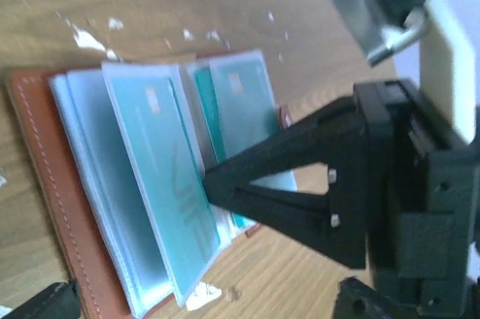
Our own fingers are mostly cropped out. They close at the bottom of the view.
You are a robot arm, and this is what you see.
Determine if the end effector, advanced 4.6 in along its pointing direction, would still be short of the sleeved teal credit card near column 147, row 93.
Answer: no
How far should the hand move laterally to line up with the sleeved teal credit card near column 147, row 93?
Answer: Maybe 2.4 cm to the left.
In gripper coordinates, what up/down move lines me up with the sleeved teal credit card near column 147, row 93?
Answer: Move the gripper 3.2 cm up.
